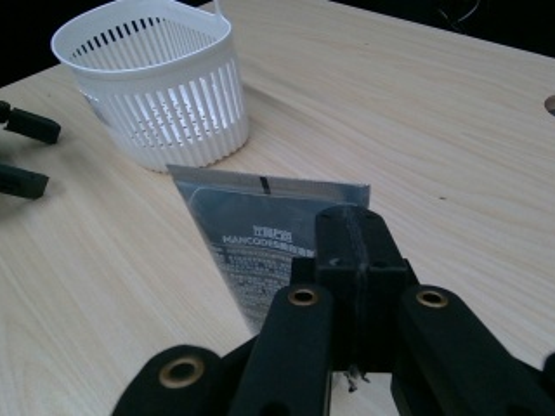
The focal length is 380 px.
<question>Of the two, the spot at pixel x=434, y=134 and the spot at pixel x=30, y=328, which one is farther back?</question>
<answer>the spot at pixel x=434, y=134</answer>
<question>How far is the basket seen at x=153, y=82 from me, looking through this camera (cm)?</question>
<answer>about 26.8 cm</answer>
<question>What depth does the camera see the spot at pixel x=130, y=278 at (cm)?</question>
<answer>about 27.3 cm</answer>
<question>how far the basket seen at x=153, y=82 from the spot at pixel x=342, y=311
[cm]</question>
<answer>about 24.0 cm</answer>
<question>How far is the spot at pixel x=434, y=134 located from the spot at pixel x=455, y=203 (cm)?</question>
<answer>about 8.5 cm</answer>
<question>Which of the spot at pixel x=455, y=203 and the spot at pixel x=385, y=51 is the camera farther from?</question>
<answer>the spot at pixel x=385, y=51</answer>
<question>Which sits closer to the camera, the spot at pixel x=352, y=169 or the spot at pixel x=342, y=311, in this frame?</question>
<answer>the spot at pixel x=342, y=311</answer>
